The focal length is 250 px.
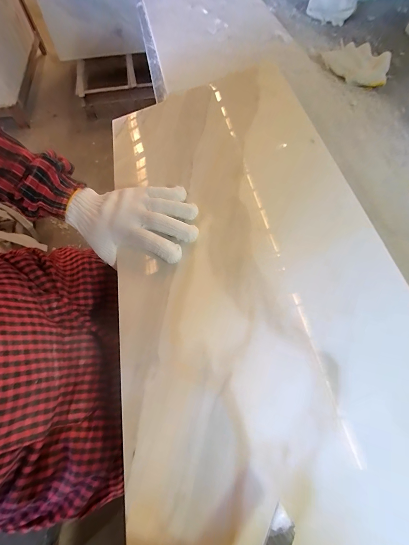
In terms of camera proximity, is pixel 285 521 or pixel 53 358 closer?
pixel 285 521

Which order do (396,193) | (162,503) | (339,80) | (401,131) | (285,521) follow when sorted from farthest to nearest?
(339,80) → (401,131) → (396,193) → (162,503) → (285,521)

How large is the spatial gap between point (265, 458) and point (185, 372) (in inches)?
3.92

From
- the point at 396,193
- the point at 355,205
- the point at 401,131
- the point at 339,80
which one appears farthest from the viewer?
the point at 339,80

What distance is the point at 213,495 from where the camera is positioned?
8.06 inches

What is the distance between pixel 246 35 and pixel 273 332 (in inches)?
25.45

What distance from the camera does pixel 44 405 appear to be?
27.7cm

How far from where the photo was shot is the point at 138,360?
0.270 m

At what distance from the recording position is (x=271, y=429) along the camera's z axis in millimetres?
217

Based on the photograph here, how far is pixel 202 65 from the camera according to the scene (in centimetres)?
52.2

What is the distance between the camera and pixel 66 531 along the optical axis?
0.440m

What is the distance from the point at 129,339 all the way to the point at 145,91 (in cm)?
192.9

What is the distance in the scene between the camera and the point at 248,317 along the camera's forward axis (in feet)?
0.852

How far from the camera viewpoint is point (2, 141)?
11.46 inches

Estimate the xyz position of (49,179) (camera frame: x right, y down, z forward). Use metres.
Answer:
(-0.193, -0.116, 0.307)

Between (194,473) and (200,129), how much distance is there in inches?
17.69

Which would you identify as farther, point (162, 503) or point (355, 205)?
point (355, 205)

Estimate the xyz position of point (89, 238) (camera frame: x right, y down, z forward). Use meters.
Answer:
(-0.155, -0.046, 0.332)

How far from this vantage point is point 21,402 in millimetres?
257

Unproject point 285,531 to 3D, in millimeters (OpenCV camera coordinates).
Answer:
(59, 188, 179)

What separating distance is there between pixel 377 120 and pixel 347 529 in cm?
54.4

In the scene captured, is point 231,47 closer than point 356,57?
No

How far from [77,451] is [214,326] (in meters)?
0.225
